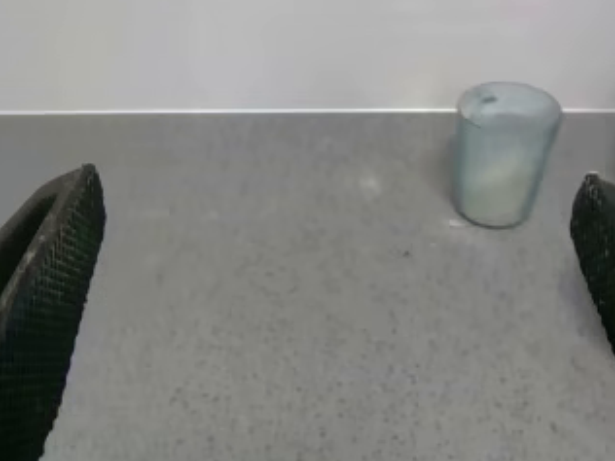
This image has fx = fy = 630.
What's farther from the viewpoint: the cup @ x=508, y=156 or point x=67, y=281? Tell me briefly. The cup @ x=508, y=156, by depth.
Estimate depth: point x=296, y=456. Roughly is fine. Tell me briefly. Its depth is about 42 centimeters.
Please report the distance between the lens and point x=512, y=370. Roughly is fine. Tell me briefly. Maybe 47 centimeters.
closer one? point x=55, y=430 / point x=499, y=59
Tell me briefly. Point x=55, y=430 is nearer the lens.
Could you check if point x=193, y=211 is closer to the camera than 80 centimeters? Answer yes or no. yes
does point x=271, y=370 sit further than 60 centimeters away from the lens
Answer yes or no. no
